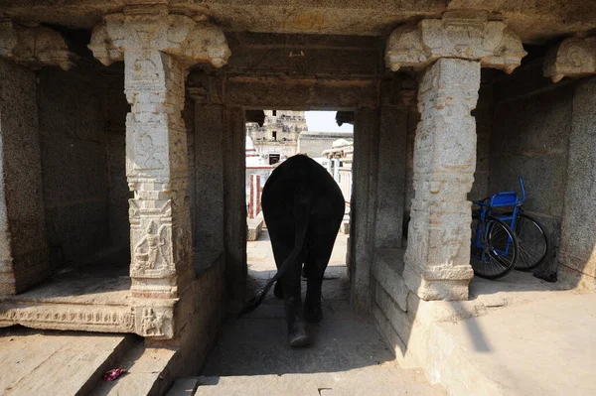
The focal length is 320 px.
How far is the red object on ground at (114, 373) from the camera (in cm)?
212.5
